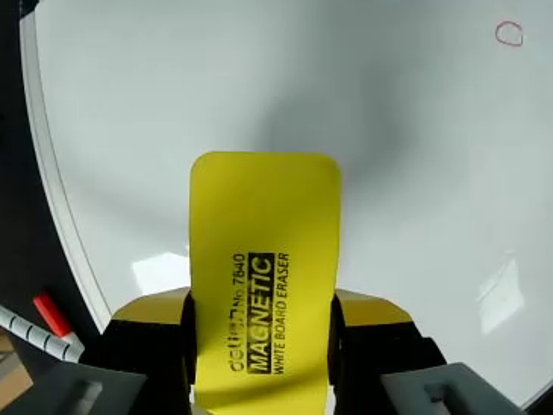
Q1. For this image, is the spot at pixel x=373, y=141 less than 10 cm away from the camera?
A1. No.

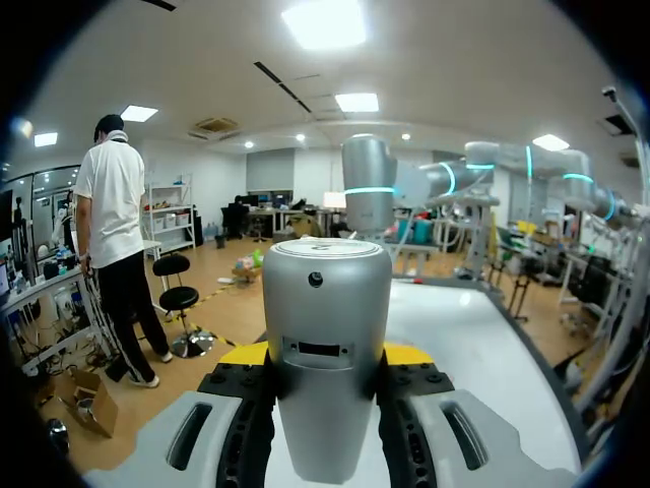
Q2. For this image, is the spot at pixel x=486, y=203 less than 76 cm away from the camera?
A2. No.

